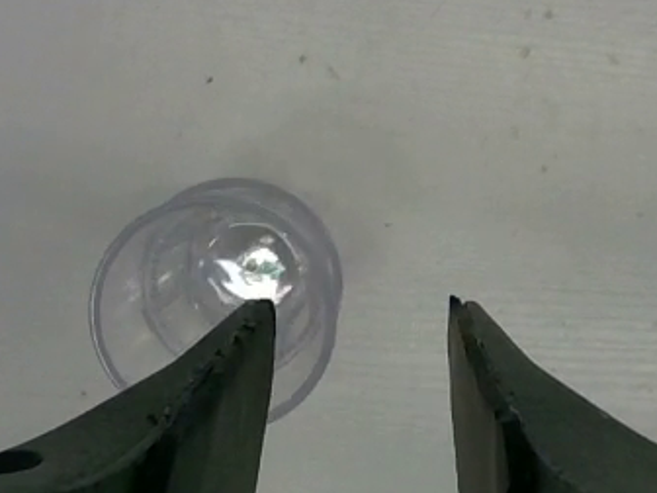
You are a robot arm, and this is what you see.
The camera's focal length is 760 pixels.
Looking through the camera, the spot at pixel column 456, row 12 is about 284 mm away.
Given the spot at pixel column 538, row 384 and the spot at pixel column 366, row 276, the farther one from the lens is the spot at pixel column 366, row 276.
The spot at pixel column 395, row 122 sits 292 mm from the camera.
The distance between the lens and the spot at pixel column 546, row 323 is 300 mm.
